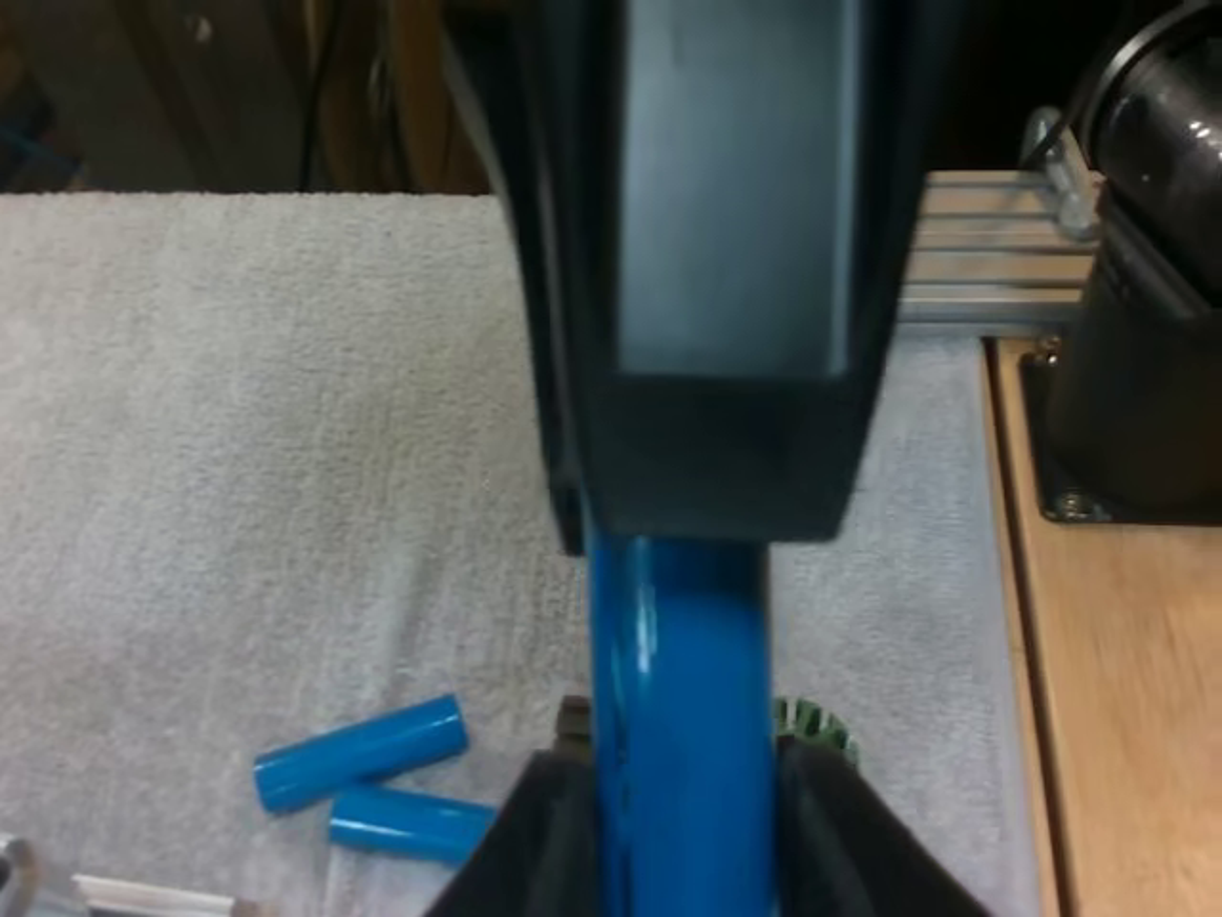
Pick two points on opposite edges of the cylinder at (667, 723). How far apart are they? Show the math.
Physical span ≈ 1.5 cm
Opposite edges: (594, 726), (769, 721)
Span in the image = √((769 - 594)² + (726 - 721)²) = 175 px
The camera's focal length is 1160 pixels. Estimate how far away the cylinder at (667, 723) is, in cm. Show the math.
Distance = focal length · physical span / span in the image = 1160 · 1.5 / 175 = 9.9 cm
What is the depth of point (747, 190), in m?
0.083
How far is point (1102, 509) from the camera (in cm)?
41.5
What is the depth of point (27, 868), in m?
0.307
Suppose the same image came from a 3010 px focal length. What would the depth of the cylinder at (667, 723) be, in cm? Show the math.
Distance = focal length · physical span / span in the image = 3010 · 1.5 / 175 = 25.8 cm
